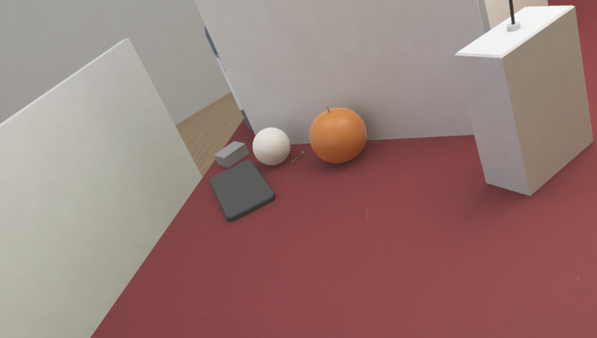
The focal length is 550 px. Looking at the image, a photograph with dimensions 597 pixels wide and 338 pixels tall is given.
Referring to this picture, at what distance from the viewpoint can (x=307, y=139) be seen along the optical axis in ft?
2.786

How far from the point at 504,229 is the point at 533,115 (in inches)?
4.44

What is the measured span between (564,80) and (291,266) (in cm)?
33.8

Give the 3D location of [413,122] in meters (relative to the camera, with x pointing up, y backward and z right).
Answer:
(0.063, -0.729, 0.154)

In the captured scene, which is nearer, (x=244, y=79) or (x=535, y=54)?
(x=535, y=54)

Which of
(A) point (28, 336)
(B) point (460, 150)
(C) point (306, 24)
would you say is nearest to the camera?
(B) point (460, 150)

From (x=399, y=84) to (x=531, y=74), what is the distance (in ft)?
0.713

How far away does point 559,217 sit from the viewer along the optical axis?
0.510 metres

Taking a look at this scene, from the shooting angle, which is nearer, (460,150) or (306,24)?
(460,150)

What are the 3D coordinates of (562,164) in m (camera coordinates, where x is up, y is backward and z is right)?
(0.005, -0.566, 0.274)

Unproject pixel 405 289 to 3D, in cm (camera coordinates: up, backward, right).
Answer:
(-11.1, -50.4, 9.9)

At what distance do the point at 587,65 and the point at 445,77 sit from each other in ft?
0.736

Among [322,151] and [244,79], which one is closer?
[322,151]

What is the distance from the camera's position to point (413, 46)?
0.665 m

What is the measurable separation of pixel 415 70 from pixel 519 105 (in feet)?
0.640

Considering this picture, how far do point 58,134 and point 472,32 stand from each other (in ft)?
2.689

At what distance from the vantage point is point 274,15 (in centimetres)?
74.3

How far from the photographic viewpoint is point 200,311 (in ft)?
1.932

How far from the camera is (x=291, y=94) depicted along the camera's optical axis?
813 millimetres

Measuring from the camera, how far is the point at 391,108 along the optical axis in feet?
2.411

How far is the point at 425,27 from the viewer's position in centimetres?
64.3

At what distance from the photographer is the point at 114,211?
118.2cm

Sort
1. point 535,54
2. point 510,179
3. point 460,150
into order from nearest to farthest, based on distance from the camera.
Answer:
point 535,54
point 510,179
point 460,150
